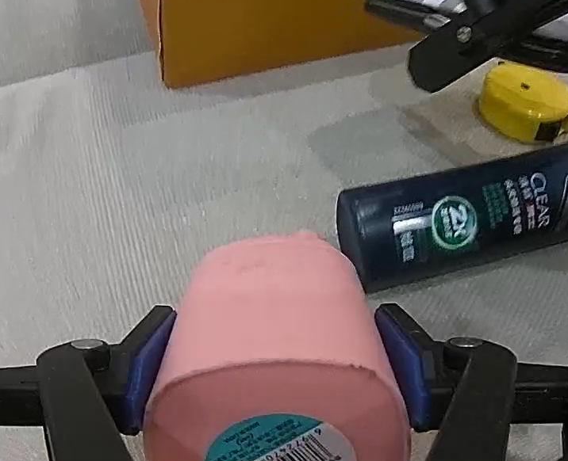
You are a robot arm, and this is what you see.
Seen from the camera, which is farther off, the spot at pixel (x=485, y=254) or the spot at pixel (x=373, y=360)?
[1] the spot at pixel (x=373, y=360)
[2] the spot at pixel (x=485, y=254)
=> 2
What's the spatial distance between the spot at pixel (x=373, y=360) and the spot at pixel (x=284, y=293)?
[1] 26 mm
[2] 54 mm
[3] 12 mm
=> 1
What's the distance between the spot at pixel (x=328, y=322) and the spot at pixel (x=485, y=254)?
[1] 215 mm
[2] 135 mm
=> 2
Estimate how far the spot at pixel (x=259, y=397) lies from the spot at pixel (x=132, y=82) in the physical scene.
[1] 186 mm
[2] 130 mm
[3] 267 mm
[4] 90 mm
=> 3
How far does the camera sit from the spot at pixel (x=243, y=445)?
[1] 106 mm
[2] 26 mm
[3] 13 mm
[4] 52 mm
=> 1
